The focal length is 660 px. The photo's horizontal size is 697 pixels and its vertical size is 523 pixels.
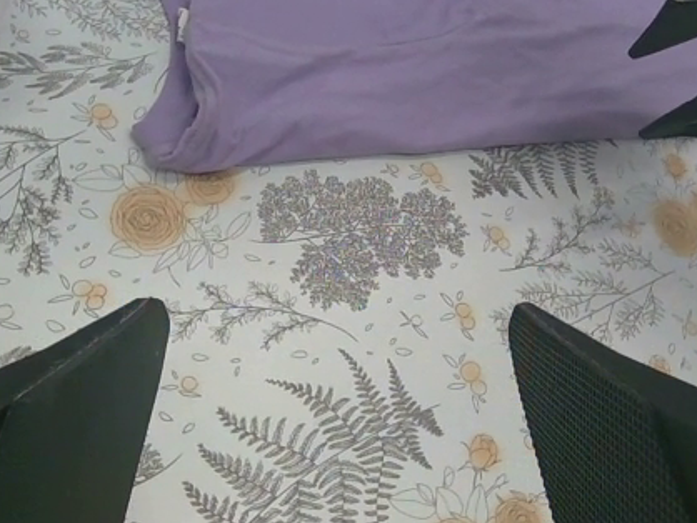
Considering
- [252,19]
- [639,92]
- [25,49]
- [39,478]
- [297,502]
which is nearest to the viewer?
[39,478]

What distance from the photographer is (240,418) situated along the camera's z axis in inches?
12.82

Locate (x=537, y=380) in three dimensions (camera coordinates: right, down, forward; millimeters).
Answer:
(37, 23, 128)

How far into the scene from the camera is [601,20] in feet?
1.77

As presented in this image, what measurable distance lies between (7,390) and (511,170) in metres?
0.39

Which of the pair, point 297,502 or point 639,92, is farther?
point 639,92

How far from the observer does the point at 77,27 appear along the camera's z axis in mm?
383

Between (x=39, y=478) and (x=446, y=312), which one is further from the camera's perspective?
(x=446, y=312)

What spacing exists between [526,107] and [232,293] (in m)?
0.26

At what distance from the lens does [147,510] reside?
297 mm

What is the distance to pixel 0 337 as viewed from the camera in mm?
305

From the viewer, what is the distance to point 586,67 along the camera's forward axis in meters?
0.51

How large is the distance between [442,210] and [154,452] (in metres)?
0.22

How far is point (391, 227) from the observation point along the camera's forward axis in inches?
15.57

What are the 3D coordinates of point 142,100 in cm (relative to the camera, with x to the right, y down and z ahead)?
(-12.1, -9.4, 37.8)

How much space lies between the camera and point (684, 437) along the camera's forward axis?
75 mm

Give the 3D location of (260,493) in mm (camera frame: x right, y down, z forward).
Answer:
(-42, 111, 315)

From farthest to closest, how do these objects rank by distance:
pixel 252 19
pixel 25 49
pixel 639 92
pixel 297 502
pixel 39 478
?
1. pixel 639 92
2. pixel 252 19
3. pixel 25 49
4. pixel 297 502
5. pixel 39 478

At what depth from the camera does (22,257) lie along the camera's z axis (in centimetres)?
32.3

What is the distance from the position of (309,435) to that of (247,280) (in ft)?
0.29

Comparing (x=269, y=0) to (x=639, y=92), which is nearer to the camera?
(x=269, y=0)

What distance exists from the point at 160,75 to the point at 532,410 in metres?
0.33

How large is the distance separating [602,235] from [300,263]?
0.22m
